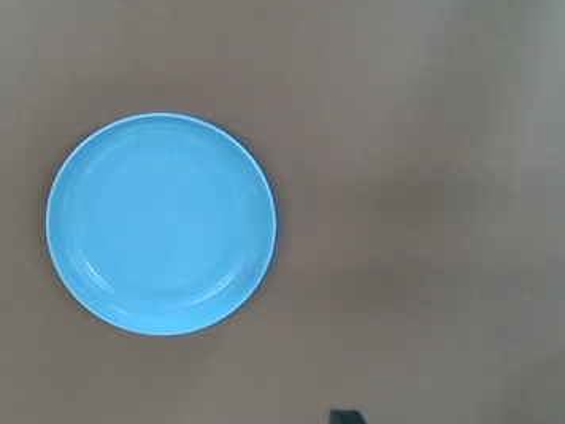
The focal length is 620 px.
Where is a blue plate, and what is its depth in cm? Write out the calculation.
Position in the image: (161, 215)
Endpoints: (46, 223), (275, 223)
Size in pixels = 275 - 46 = 229 px
Physical size: about 19.9 cm
Depth = focal length * physical size / size in pixels = 620 * 19.9 / 229 = 53.9 cm
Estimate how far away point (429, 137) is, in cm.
53.5
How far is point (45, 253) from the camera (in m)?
0.562
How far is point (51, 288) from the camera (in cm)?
56.9
